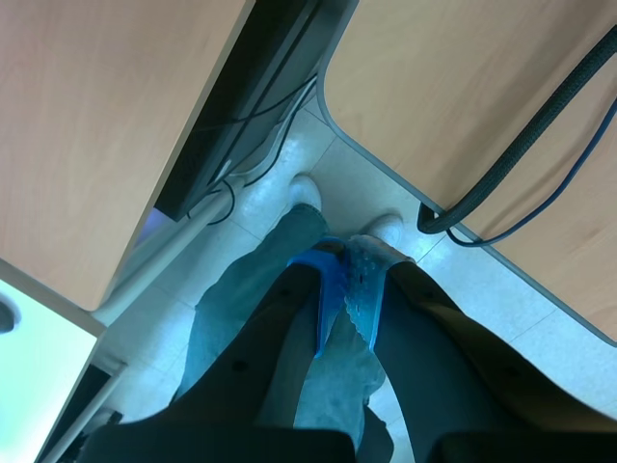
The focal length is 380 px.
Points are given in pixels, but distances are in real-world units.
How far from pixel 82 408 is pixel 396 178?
1.64 meters

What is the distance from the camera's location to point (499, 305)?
1.20 metres

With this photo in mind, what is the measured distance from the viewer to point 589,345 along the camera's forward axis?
3.978 feet

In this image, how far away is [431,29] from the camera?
30.4cm

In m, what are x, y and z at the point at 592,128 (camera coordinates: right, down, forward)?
(0.234, -0.092, 0.313)

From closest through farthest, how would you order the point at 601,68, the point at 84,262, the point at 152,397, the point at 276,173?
the point at 601,68 → the point at 84,262 → the point at 276,173 → the point at 152,397

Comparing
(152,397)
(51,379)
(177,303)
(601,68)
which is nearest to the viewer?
(601,68)

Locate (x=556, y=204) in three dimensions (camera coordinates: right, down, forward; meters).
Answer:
(0.225, -0.032, 0.345)

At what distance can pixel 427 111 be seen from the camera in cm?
33.1

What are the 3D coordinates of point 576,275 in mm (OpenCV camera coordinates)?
(263, 36, 372)

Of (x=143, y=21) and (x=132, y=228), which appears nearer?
(x=143, y=21)

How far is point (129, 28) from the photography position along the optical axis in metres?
0.36

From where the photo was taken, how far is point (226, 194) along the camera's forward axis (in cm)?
101.6

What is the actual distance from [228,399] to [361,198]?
1.06 m

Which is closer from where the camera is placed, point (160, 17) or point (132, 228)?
point (160, 17)

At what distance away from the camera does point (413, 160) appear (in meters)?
0.35

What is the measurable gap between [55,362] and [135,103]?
457 millimetres

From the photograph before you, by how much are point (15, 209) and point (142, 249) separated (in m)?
0.23

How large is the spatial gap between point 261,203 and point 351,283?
106.3cm

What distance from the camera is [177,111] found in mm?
388

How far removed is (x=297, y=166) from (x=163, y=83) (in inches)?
28.68

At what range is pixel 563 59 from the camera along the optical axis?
11.63 inches

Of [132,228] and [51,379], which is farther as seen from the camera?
[51,379]
